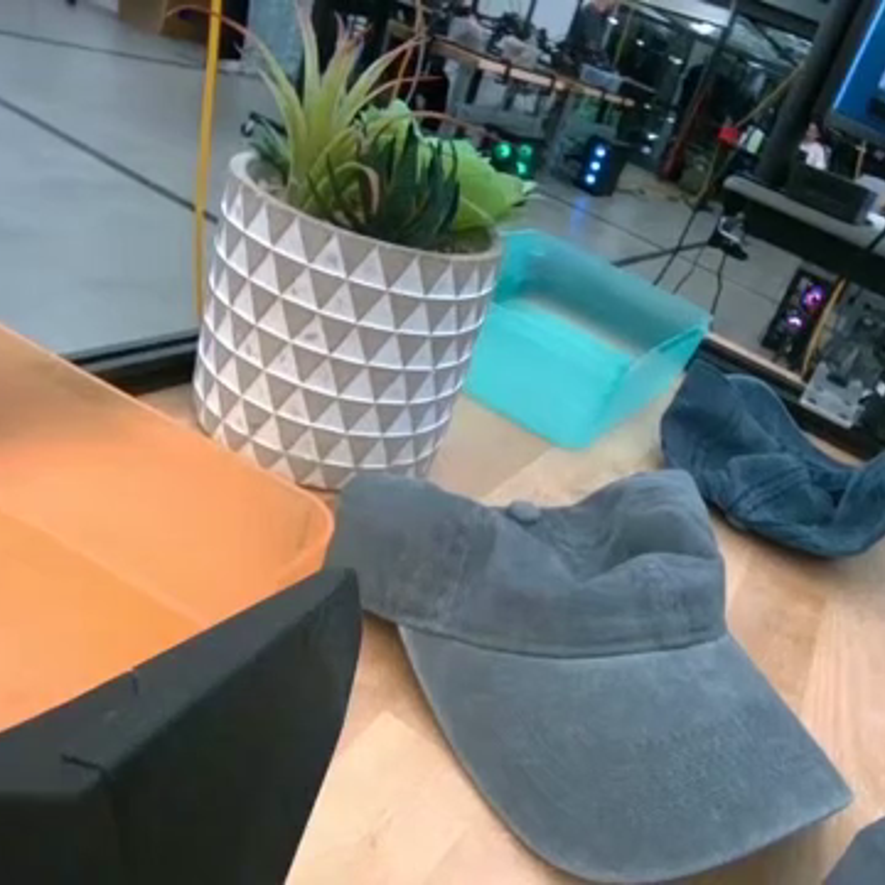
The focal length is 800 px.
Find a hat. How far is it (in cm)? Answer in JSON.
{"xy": [645, 763], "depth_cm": 26.0}
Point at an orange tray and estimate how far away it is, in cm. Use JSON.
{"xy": [18, 532], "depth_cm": 28.6}
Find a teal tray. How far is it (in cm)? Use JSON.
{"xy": [546, 372], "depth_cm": 50.2}
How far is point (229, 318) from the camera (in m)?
0.351
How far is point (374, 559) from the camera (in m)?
0.310
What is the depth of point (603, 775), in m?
0.258
